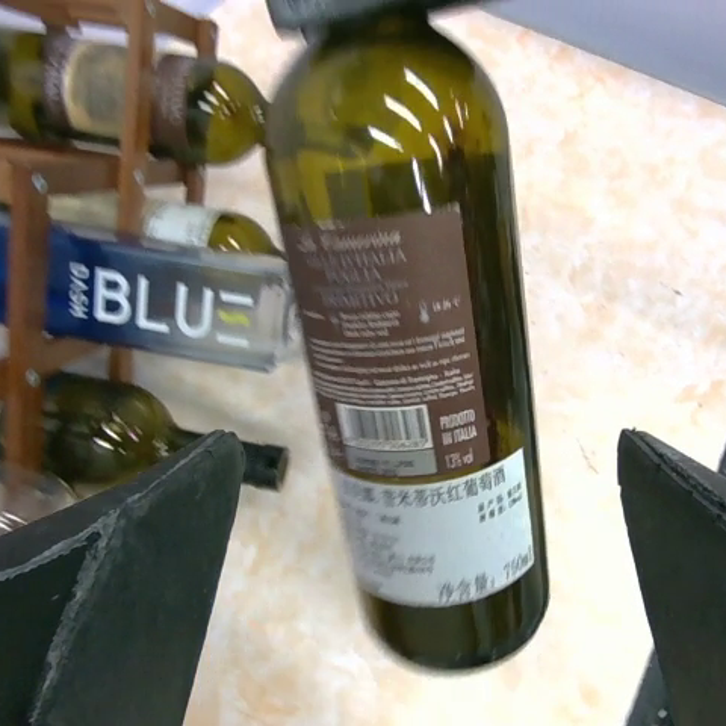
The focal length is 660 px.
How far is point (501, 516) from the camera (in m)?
0.21
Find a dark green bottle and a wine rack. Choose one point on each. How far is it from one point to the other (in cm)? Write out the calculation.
Dark green bottle: at (386, 136), depth ≈ 17.5 cm
Wine rack: at (26, 170), depth ≈ 32.3 cm
Difference in the image plane ≈ 19.2 cm
Depth difference = 32.3 − 17.5 = 14.8 cm
Total distance = √(difference in the image plane² + depth difference²) = √(19.2² + 14.8²) = 24.2 cm
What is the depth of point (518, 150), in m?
0.68
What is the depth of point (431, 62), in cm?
18.0
